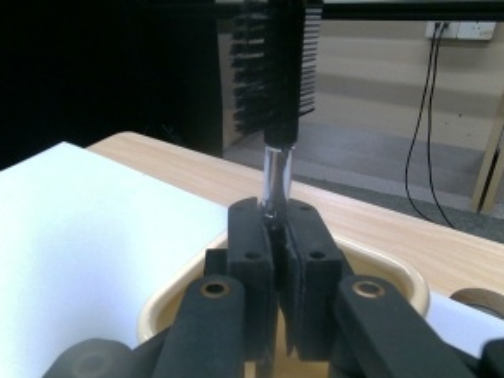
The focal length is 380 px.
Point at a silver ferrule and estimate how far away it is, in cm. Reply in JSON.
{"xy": [278, 156], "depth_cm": 9.0}
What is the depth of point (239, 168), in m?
0.466
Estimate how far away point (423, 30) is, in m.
1.116
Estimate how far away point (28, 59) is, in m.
1.099
